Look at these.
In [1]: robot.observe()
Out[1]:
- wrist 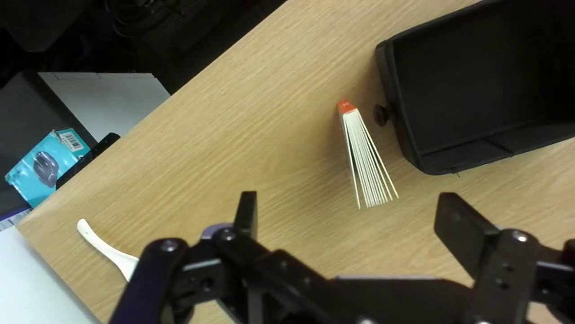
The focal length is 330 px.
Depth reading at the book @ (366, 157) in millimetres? 284 mm
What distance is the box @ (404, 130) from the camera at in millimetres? 317 mm
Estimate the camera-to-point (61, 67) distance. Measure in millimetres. 817 mm
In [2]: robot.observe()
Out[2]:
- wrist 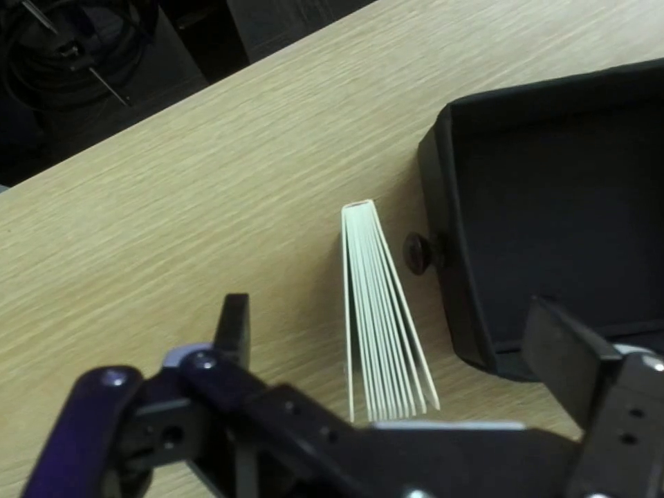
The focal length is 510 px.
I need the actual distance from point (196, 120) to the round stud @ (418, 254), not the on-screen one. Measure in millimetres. 159 mm
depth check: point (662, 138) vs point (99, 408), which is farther point (662, 138)
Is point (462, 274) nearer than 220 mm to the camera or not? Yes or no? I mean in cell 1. no
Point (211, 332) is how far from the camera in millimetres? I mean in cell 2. 298 mm
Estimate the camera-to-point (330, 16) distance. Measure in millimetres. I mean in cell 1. 346 mm
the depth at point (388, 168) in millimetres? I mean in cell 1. 379 mm
